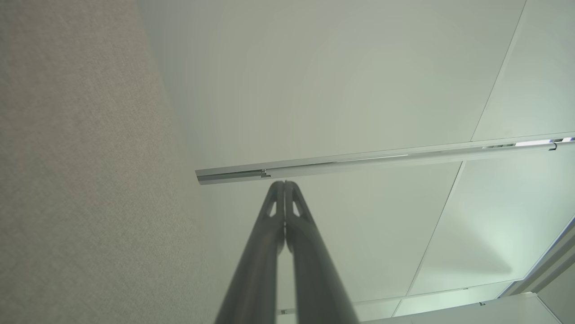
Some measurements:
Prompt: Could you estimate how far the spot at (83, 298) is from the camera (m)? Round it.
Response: Looks like 0.16m.

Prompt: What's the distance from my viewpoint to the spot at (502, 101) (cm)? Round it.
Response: 73cm from the camera.

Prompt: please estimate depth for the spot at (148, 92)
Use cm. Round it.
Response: I'd say 28cm.

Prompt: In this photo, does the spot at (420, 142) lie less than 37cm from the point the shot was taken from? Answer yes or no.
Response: no

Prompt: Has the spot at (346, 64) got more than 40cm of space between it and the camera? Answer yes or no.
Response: yes

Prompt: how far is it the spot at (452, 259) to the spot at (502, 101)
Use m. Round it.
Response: Around 0.92m, point to point.

